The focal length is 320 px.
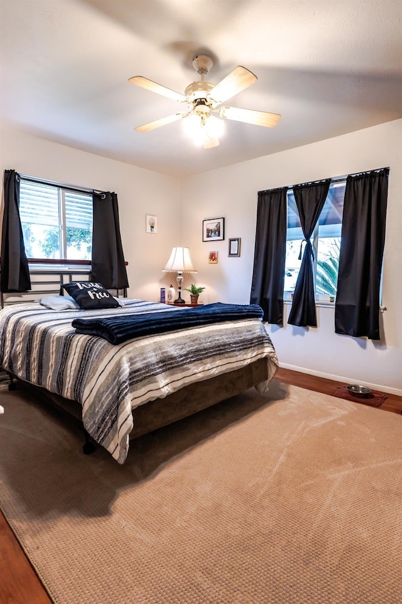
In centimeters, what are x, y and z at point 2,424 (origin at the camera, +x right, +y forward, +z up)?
(-148, 235, -91)

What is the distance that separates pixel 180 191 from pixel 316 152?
7.07 feet

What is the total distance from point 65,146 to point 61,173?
1.01ft

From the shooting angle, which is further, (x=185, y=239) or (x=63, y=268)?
(x=185, y=239)

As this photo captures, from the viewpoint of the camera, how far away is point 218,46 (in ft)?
6.40

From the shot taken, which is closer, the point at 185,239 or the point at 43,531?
the point at 43,531

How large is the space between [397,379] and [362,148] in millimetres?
2281

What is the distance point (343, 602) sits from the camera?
1.13 m

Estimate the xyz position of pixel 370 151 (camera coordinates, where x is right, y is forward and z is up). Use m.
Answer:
(1.65, 3.06, 1.46)

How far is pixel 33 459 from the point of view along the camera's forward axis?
6.36 ft

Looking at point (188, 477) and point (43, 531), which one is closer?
point (43, 531)

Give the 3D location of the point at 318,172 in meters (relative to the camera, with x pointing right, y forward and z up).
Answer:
(1.28, 3.43, 1.41)

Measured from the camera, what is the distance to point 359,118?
112 inches

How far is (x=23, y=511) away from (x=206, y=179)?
4182 millimetres

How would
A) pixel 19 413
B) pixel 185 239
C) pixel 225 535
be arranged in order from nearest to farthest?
pixel 225 535 < pixel 19 413 < pixel 185 239

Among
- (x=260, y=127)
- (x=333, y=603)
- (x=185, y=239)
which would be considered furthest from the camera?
(x=185, y=239)

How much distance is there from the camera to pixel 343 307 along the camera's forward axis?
330cm

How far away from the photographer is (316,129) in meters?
3.08

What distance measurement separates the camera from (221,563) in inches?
50.1

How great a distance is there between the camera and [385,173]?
296 centimetres

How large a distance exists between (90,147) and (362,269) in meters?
3.23

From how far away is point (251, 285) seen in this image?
161 inches

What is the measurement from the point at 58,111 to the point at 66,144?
31.8 inches
